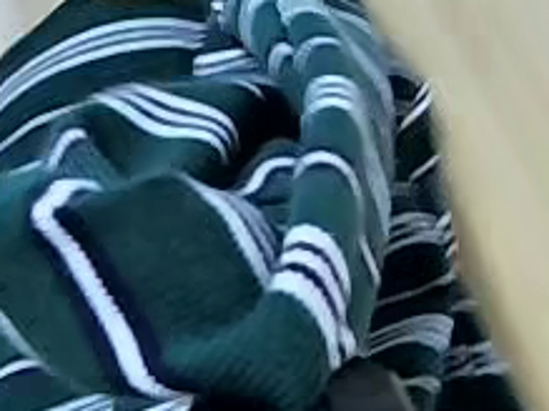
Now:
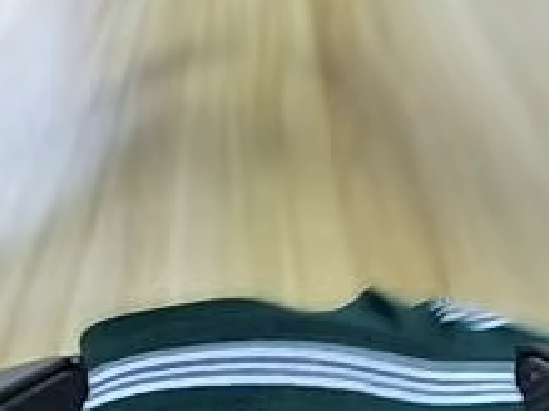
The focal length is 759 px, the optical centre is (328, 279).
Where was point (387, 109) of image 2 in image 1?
out of view
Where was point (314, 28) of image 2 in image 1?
out of view
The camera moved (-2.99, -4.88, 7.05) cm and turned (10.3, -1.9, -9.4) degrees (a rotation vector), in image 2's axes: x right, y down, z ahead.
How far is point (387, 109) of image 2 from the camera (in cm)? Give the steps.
Match in image 1: out of view, so can't triangulate
Estimated depth ≈ 29.7 cm
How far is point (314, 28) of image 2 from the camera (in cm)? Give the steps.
Match in image 1: out of view, so can't triangulate
Estimated depth ≈ 34.3 cm
